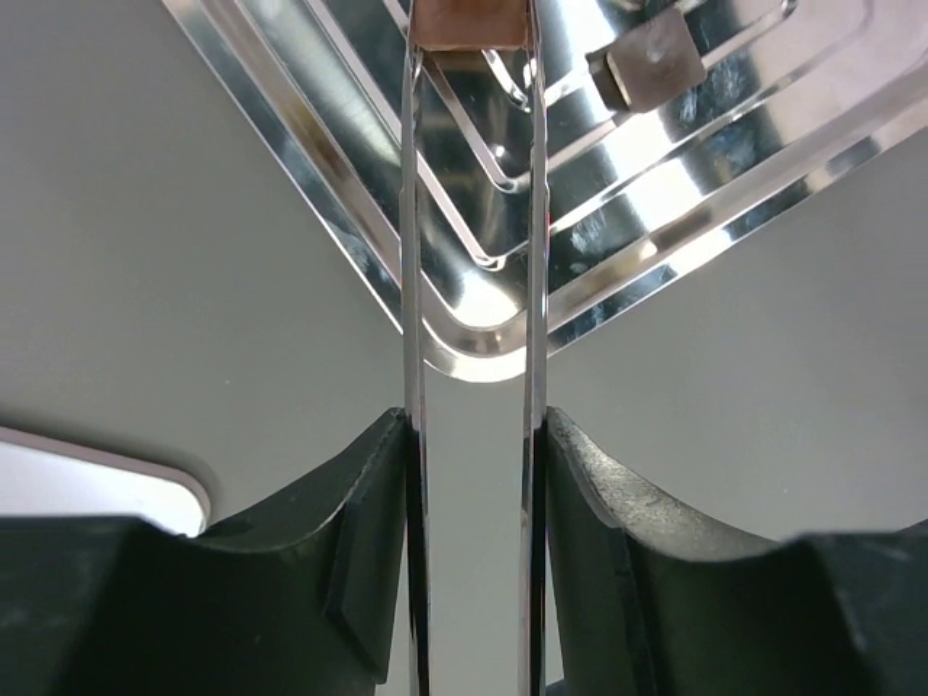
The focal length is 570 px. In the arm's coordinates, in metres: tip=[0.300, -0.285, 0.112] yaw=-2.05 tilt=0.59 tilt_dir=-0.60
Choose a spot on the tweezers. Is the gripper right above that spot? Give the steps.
Tweezers: at (411, 274)
Going straight down, the gripper lands at: (460, 333)
Error right in the image ≈ -0.019 m
Error up in the image ≈ 0.025 m
Image right, in the arm's axes = (cos(yaw), sin(yaw)) = (cos(-2.05), sin(-2.05)) = (-0.461, -0.887)
Image up, in the arm's axes = (-sin(yaw), cos(yaw)) = (0.887, -0.461)
Move = error right · image right + error up · image up = -0.019 · (-0.461, -0.887) + 0.025 · (0.887, -0.461) = (0.031, 0.005) m
New position = tip + move = (0.300, -0.285) + (0.031, 0.005) = (0.331, -0.280) m
Length of the move = √(0.031² + 0.005²) = 0.031 m
Lined up (within 0.02 m)? 0.031 ≥ 0.02, so no
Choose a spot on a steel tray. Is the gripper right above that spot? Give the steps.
Steel tray: at (817, 86)
Going straight down, the gripper lands at: (460, 333)
Error right in the image ≈ 0.141 m
Error up in the image ≈ 0.096 m
Image right, in the arm's axes = (cos(yaw), sin(yaw)) = (cos(-2.05), sin(-2.05)) = (-0.461, -0.887)
Image up, in the arm's axes = (-sin(yaw), cos(yaw)) = (0.887, -0.461)
Move = error right · image right + error up · image up = 0.141 · (-0.461, -0.887) + 0.096 · (0.887, -0.461) = (0.020, -0.169) m
New position = tip + move = (0.300, -0.285) + (0.020, -0.169) = (0.320, -0.454) m
Length of the move = √(0.020² + (-0.169)²) = 0.170 m
Lined up (within 0.02 m)? 0.170 ≥ 0.02, so no
